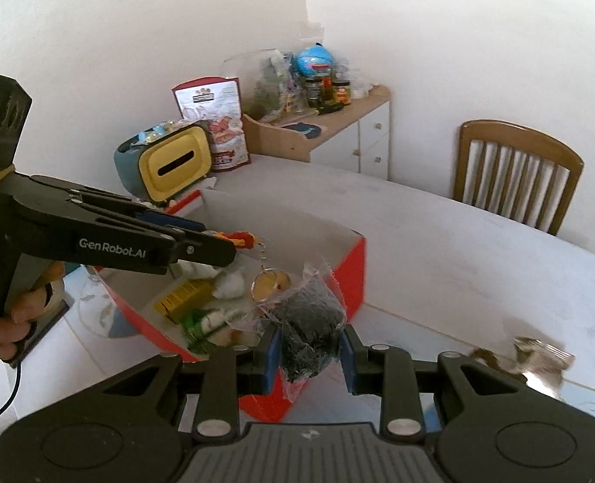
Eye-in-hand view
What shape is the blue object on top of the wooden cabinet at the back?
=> Round, like a ball
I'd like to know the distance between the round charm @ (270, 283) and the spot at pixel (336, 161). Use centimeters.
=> Approximately 58.2 cm.
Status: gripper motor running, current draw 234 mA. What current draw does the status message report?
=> The reported current draw is 234 mA.
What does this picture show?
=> A black gripper holds a clear plastic bag with something dark inside, near an open red and white box of small items on a table, with another gripper at the left and a wooden chair behind.
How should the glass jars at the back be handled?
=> Grip them firmly around the sides and keep them upright so they don't fall and break.
